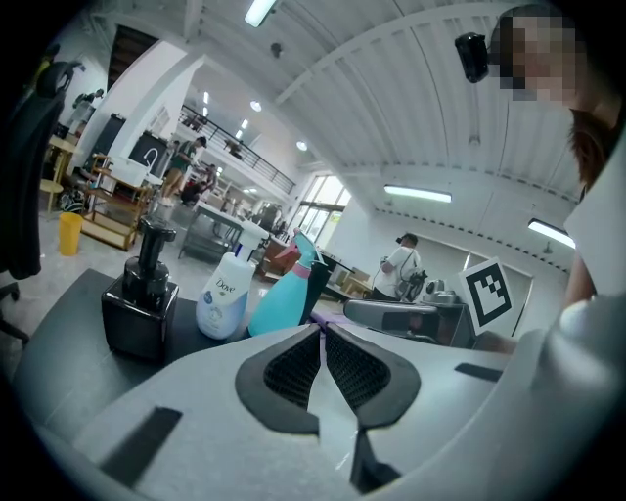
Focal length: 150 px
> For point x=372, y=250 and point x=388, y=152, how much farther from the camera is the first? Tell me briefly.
6.6 feet more distance.
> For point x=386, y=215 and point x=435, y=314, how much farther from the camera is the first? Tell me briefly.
13.0 feet more distance.
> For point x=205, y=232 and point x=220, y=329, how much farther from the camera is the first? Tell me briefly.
6.2 feet more distance.
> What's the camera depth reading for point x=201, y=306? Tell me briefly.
Its depth is about 0.5 feet.
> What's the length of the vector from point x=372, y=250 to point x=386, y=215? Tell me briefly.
My estimate is 3.7 feet.
